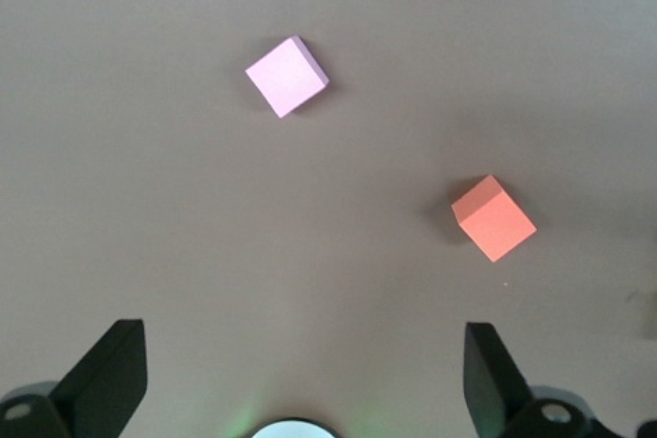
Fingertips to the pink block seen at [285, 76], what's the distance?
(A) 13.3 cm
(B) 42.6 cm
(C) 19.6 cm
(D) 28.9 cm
B
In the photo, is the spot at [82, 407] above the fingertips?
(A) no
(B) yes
A
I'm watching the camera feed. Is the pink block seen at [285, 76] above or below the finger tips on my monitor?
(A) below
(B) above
B
